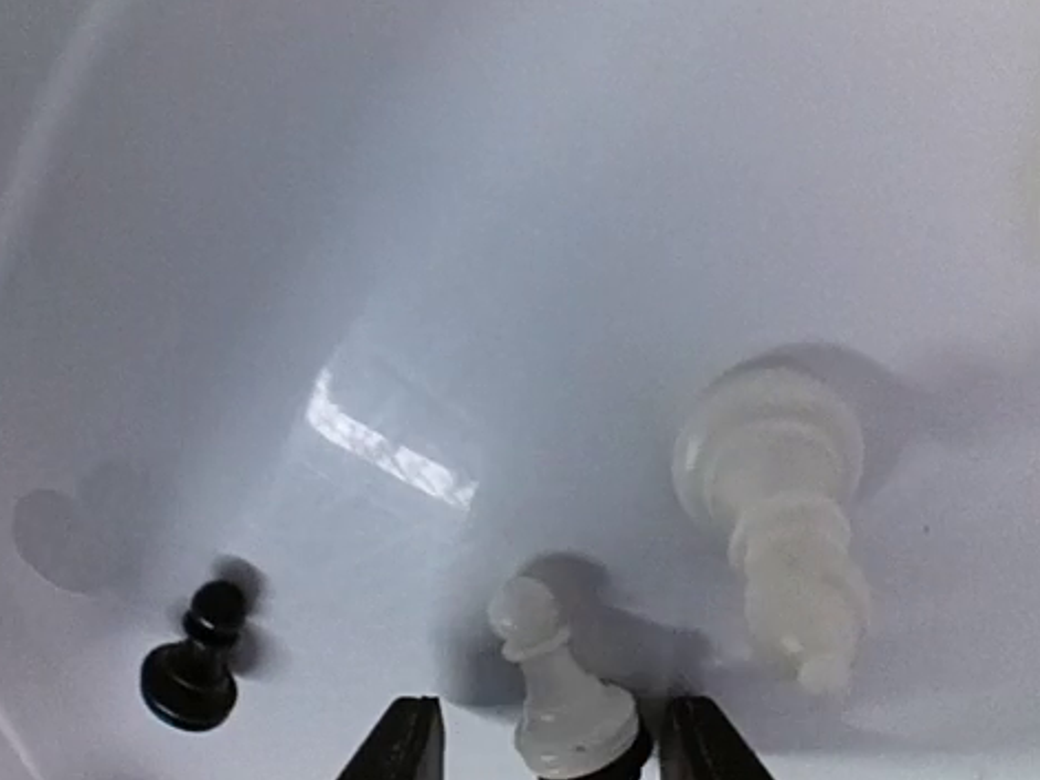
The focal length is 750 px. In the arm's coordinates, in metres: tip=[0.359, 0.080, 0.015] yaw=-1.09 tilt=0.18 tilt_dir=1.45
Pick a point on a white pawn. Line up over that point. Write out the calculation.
White pawn: pixel (579, 728)
Spot straight below the gripper: (556, 738)
Gap right in the image ≈ 0.004 m
Gap up in the image ≈ 0.008 m
Image right, in the arm's axes = (cos(yaw), sin(yaw)) = (cos(-1.09), sin(-1.09)) = (0.462, -0.887)
Image up, in the arm's axes = (-sin(yaw), cos(yaw)) = (0.887, 0.462)
Move = gap right * image right + gap up * image up = 0.004 * (0.462, -0.887) + 0.008 * (0.887, 0.462) = (0.009, 0.000) m
New position = tip + move = (0.359, 0.080) + (0.009, 0.000) = (0.368, 0.080) m
Distance to move = sqrt(0.009^2 + 0.000^2) = 0.009 m
Lined up already (within 0.02 m)? 0.009 < 0.02, so yes
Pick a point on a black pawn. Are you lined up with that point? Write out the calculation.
Black pawn: pixel (186, 675)
Spot straight below the gripper: (556, 738)
Gap right in the image ≈ -0.054 m
Gap up in the image ≈ 0.005 m
Image right, in the arm's axes = (cos(yaw), sin(yaw)) = (cos(-1.09), sin(-1.09)) = (0.462, -0.887)
Image up, in the arm's axes = (-sin(yaw), cos(yaw)) = (0.887, 0.462)
Move = gap right * image right + gap up * image up = -0.054 * (0.462, -0.887) + 0.005 * (0.887, 0.462) = (-0.021, 0.050) m
New position = tip + move = (0.359, 0.080) + (-0.021, 0.050) = (0.338, 0.130) m
Distance to move = sqrt((-0.021)^2 + 0.050^2) = 0.054 m
Lined up (within 0.02 m)? 0.054 >= 0.02, so no
